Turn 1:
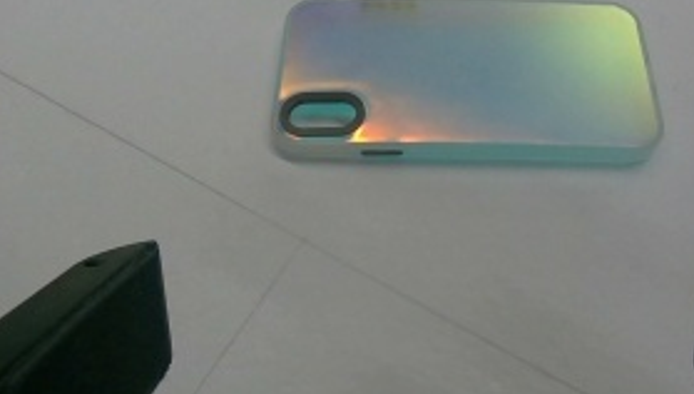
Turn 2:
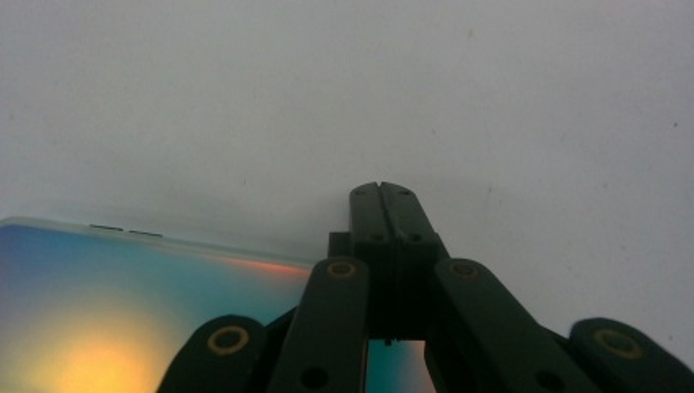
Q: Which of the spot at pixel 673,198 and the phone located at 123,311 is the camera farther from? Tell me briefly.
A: The spot at pixel 673,198.
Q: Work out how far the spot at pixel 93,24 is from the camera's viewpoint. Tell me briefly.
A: Its depth is about 126 mm.
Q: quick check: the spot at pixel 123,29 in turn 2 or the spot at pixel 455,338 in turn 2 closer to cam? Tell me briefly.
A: The spot at pixel 455,338 in turn 2.
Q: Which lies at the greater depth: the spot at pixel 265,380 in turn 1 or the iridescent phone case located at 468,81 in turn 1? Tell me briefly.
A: The iridescent phone case located at 468,81 in turn 1 is farther.
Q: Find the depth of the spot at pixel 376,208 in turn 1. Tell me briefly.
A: It's about 202 mm away.
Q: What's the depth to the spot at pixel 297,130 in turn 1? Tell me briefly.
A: Depth: 211 mm.
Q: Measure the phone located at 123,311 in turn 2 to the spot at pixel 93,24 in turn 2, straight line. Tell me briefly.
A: Around 103 mm.
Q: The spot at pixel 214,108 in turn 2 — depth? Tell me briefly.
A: About 121 mm.
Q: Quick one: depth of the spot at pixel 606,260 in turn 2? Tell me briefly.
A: 112 mm.
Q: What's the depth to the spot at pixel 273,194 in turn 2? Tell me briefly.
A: Depth: 116 mm.
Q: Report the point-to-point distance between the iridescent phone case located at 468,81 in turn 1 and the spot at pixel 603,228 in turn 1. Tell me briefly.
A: Just about 77 mm.
